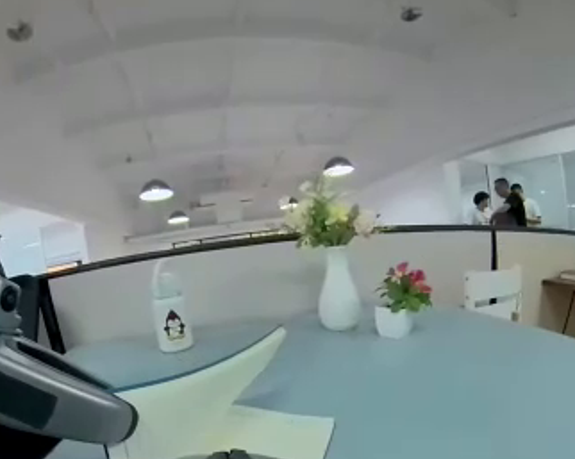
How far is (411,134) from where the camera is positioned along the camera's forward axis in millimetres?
4440

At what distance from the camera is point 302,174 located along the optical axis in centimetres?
628.5

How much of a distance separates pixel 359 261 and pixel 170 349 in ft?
2.192

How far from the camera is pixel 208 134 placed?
457.5cm

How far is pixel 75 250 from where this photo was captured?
13.211 feet

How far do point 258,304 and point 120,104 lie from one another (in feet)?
12.986

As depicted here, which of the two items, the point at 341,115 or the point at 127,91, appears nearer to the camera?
the point at 127,91

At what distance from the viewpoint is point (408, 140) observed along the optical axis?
452.6 centimetres

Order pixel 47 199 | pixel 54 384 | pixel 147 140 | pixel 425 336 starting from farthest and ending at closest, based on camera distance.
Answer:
pixel 147 140 → pixel 47 199 → pixel 425 336 → pixel 54 384

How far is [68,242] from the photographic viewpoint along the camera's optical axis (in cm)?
396.3

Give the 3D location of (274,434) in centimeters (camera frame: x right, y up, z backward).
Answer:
(-0.6, -20.9, -22.5)

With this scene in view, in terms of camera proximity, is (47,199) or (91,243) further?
(91,243)

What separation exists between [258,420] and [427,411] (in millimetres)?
205

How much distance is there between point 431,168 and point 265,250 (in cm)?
434.7

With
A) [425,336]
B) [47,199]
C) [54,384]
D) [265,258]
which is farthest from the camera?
[47,199]

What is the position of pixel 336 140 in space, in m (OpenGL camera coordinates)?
(0.972, 1.765, -5.574)

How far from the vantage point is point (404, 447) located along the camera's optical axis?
0.669ft

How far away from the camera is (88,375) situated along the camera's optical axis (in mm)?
123

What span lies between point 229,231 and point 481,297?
5445 millimetres

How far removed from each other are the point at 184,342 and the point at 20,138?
393.5 centimetres

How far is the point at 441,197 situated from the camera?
14.032 ft

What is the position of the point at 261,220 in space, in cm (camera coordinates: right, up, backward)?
(-57.6, 21.3, -626.2)

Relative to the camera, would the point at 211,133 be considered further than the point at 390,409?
Yes
